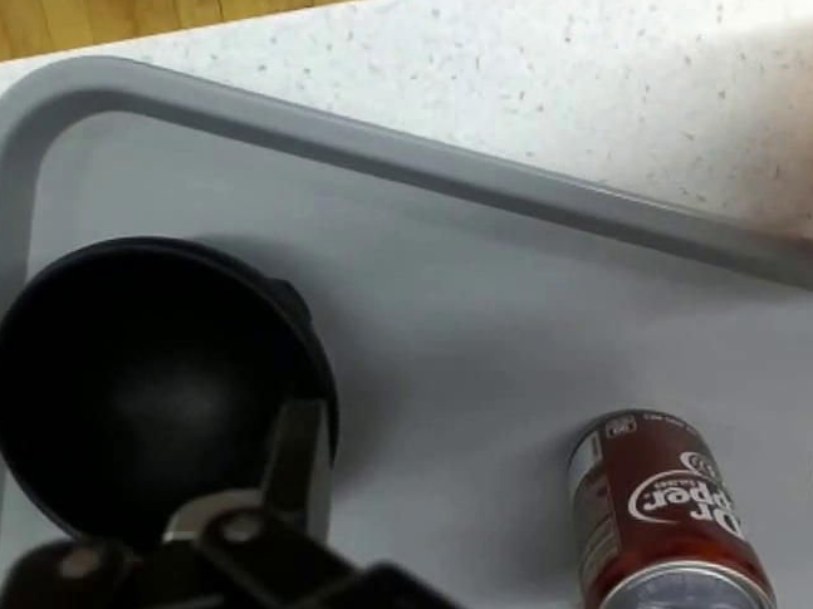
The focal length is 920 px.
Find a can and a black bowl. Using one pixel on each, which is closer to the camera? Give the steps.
Can: pixel (671, 570), depth ≈ 26.3 cm
Black bowl: pixel (157, 348), depth ≈ 35.2 cm
Compare the depths: 26.3 < 35.2
Closer: can
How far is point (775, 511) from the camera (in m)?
0.368
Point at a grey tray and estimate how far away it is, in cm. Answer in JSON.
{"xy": [530, 300], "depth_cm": 35.0}
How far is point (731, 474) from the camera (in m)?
0.365
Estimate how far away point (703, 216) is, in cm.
31.9
